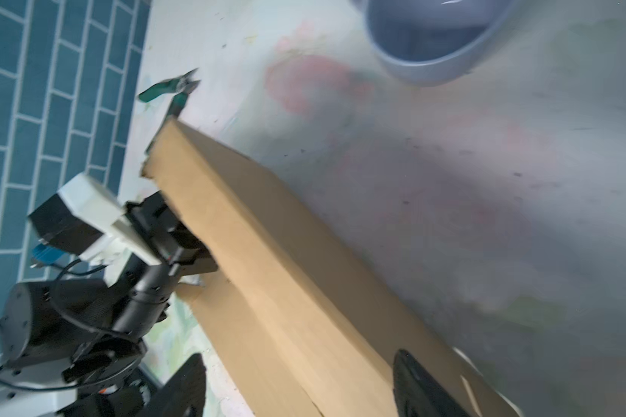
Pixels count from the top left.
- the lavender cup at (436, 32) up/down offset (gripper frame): Up 13.0 centimetres
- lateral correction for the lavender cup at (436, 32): Right
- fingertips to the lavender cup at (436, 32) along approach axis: 26.0 centimetres
